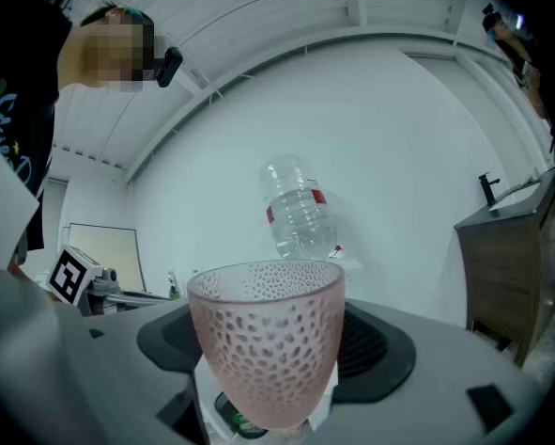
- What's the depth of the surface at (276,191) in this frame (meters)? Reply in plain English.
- 0.521 meters.
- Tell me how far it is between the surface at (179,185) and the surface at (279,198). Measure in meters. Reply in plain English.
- I'd say 0.893 meters.
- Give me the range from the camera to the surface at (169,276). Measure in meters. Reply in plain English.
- Roughly 0.888 meters from the viewpoint.
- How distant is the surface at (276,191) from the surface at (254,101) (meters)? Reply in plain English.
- I get 0.844 meters.
